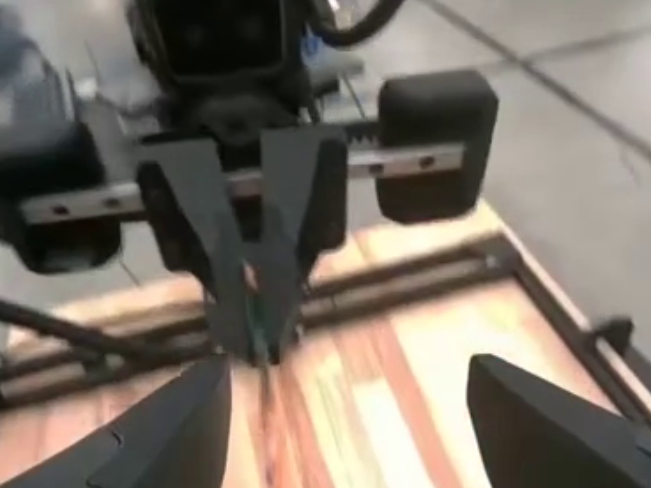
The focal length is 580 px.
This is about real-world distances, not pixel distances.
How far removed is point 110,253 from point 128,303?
64.7 cm

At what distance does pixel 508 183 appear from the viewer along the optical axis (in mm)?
2497

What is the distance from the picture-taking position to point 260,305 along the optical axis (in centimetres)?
17.4

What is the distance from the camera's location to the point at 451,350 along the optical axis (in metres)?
0.727

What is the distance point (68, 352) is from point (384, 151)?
672 millimetres

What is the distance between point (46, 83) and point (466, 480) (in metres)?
1.203

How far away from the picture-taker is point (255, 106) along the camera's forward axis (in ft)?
0.758

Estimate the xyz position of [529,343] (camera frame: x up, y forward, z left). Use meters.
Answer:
(-0.126, 0.723, -0.255)

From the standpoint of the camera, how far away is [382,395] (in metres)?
0.684

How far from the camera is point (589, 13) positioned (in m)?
3.834

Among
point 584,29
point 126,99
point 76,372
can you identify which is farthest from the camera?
point 584,29

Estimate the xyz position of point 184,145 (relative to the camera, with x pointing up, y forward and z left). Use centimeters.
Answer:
(3.5, 20.6, 5.1)

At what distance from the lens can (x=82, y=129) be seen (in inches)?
8.38

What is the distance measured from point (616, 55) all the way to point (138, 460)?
381.1 cm

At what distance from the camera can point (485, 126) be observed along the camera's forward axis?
225mm

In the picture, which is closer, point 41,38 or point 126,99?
point 126,99

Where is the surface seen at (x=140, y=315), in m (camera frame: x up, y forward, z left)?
(-0.104, 0.812, 0.269)

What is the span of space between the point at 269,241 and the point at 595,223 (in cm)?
230.0

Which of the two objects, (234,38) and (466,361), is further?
(466,361)

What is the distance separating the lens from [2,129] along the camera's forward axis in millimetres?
206

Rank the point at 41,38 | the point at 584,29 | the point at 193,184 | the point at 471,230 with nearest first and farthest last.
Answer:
the point at 193,184 < the point at 471,230 < the point at 41,38 < the point at 584,29

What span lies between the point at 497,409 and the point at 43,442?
2.359 feet

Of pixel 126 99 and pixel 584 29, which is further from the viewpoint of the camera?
pixel 584 29
